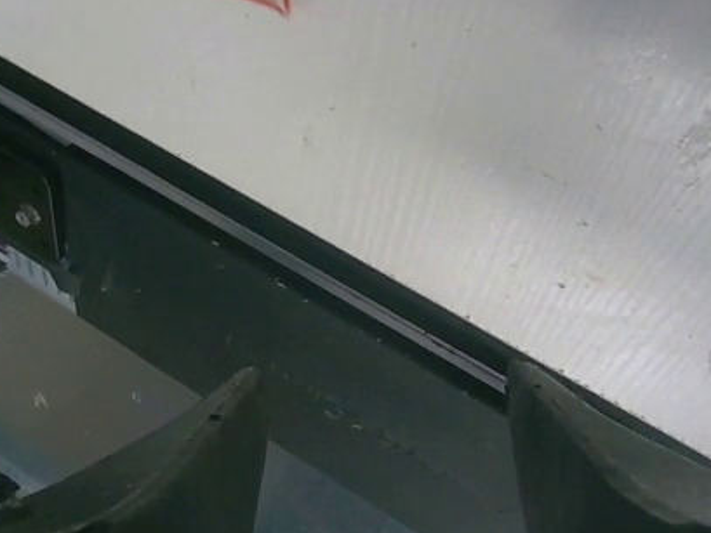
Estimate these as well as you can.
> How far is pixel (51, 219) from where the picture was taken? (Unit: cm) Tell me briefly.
That's 38.3 centimeters.
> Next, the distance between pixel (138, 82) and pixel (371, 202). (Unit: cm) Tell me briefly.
About 12.0 centimeters.
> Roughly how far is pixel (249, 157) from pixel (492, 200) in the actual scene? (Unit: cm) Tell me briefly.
I get 11.1 centimeters.
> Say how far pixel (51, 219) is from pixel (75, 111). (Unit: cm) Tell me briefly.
It's about 7.1 centimeters.
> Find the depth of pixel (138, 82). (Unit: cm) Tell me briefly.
Approximately 30.7 centimeters.
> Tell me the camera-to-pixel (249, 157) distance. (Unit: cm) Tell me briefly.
Looks like 29.7 centimeters.
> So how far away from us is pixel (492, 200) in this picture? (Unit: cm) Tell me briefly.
Looks like 24.7 centimeters.
